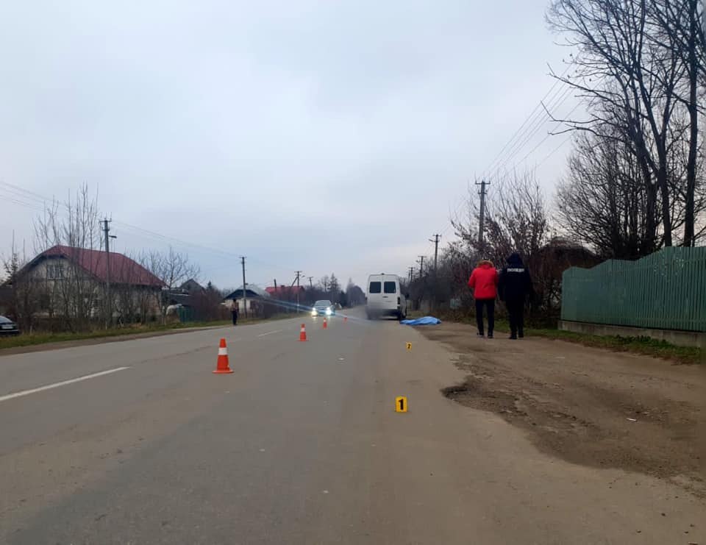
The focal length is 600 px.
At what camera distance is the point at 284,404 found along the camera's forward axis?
24.1 ft

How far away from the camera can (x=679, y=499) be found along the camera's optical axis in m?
4.18

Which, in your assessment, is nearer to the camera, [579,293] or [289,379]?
[289,379]

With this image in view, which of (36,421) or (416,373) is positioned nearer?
(36,421)

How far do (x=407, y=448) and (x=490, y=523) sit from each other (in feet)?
5.58

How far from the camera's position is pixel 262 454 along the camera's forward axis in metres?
5.18

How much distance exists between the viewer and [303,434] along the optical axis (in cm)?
588

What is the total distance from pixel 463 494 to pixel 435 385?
4350mm

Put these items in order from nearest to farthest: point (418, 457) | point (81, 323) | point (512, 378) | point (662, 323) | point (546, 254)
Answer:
point (418, 457)
point (512, 378)
point (662, 323)
point (546, 254)
point (81, 323)

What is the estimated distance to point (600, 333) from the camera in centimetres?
1505

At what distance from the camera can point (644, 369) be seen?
951 centimetres

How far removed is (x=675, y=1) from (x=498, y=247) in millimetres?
10541

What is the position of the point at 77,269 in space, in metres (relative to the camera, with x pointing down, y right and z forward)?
(-0.14, -13.44, 29.47)

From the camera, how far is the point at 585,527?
3.70m

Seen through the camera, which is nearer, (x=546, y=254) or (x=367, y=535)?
(x=367, y=535)

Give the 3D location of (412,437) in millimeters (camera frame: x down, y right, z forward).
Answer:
(1587, 575, 5789)

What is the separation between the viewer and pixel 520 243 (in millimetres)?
21484

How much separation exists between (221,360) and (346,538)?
691cm

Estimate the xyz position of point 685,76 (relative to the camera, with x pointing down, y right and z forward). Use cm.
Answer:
(-494, 839, 1526)

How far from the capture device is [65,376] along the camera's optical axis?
392 inches

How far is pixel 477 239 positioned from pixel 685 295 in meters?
13.4

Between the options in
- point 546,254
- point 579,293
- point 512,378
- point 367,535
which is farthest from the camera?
point 546,254

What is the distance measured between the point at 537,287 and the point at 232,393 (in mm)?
15158
